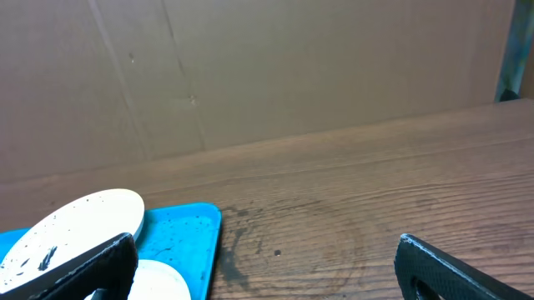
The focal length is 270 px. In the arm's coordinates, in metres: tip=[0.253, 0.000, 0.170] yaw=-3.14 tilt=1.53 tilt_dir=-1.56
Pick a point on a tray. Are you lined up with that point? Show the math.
Tray: pixel (180, 237)
Going straight down, the gripper lands: below the picture
Error right in the picture ≈ -0.154 m
Error up in the picture ≈ 0.210 m
Picture right, in the arm's axes = (cos(yaw), sin(yaw)) = (cos(-3.14), sin(-3.14)) = (-1.000, -0.002)
Picture up, in the arm's axes = (-sin(yaw), cos(yaw)) = (0.002, -1.000)
Move = error right * picture right + error up * picture up = -0.154 * (-1.000, -0.002) + 0.210 * (0.002, -1.000) = (0.154, -0.210) m
Goal = tip + move = (0.253, 0.000) + (0.154, -0.210) = (0.407, -0.210) m
Length of the move = sqrt(0.154^2 + (-0.210)^2) = 0.260 m
Lined up (within 0.02 m)? 0.260 >= 0.02, so no
